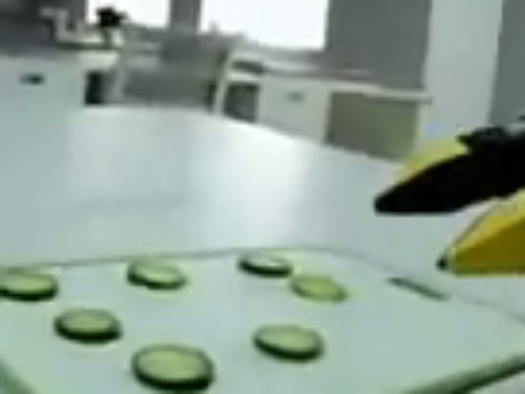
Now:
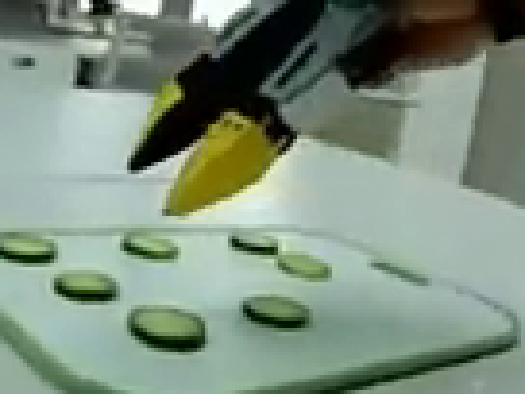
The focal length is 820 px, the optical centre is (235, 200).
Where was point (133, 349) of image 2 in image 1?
out of view
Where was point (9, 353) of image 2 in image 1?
out of view
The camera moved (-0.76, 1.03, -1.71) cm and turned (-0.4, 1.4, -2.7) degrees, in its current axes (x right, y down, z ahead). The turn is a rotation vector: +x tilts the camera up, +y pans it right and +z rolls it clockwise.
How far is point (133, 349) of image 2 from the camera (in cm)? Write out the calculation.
In image 1: out of view, so can't triangulate
Estimated depth ~ 32.1 cm
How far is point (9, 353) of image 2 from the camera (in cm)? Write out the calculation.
In image 1: out of view, so can't triangulate
Estimated depth ~ 30.8 cm
